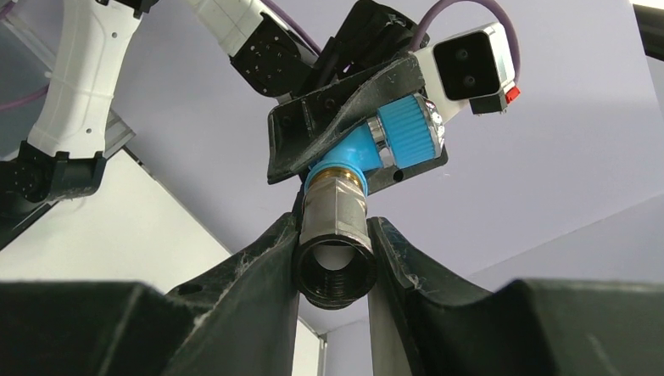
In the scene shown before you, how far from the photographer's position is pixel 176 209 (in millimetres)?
776

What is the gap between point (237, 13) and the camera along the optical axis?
13.53 inches

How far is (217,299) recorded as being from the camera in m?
0.068

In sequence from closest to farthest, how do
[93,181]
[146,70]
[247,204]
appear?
[93,181] < [146,70] < [247,204]

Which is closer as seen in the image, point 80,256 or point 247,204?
point 80,256

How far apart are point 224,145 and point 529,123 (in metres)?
0.619

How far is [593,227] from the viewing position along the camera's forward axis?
2.714ft

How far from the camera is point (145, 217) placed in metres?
0.696

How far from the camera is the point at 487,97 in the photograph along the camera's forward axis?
0.245 m

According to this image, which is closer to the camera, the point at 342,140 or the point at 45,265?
the point at 342,140

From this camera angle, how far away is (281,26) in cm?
33.5

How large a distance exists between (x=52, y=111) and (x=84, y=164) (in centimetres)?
7.1

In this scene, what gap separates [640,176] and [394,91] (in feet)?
2.726

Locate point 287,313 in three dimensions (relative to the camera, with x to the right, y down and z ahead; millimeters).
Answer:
(-13, 36, 105)

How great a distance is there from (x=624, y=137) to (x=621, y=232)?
21.3cm

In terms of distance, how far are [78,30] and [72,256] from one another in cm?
32.8

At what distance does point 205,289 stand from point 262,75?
0.295 m

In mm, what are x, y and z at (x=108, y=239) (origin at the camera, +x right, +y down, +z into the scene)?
(-369, 85, 611)

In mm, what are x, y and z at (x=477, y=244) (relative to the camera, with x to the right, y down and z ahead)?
(352, 137, 880)

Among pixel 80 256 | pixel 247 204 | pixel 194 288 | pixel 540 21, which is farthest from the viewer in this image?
pixel 247 204

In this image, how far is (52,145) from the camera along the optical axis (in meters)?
0.434

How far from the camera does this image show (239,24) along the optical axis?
34.3 cm
